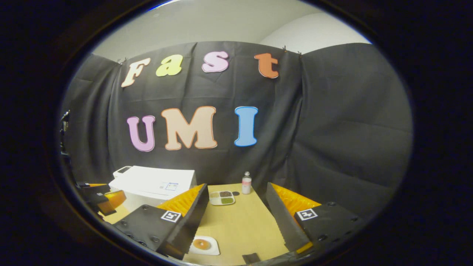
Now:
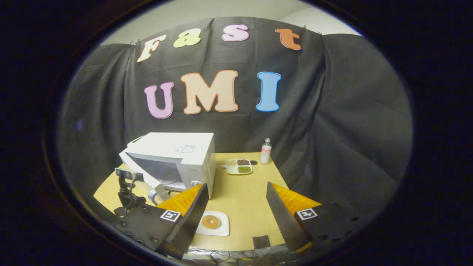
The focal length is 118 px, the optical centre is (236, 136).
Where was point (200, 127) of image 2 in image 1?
[182, 162]
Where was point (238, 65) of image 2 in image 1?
[216, 100]
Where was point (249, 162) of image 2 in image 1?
[232, 193]
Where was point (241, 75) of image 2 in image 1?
[219, 111]
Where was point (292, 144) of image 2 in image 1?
[272, 172]
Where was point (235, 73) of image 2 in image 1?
[213, 109]
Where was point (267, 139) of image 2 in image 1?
[247, 173]
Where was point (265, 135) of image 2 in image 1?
[244, 168]
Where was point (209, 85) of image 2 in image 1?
[188, 122]
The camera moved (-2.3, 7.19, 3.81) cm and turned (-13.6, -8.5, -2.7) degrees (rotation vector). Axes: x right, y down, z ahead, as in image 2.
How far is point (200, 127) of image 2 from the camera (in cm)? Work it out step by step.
In image 1: (182, 162)
Lens distortion: too large to triangulate
Depth ≈ 77.0 cm
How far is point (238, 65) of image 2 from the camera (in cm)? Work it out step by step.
In image 1: (216, 100)
Lens distortion: too large to triangulate
Depth ≈ 60.7 cm
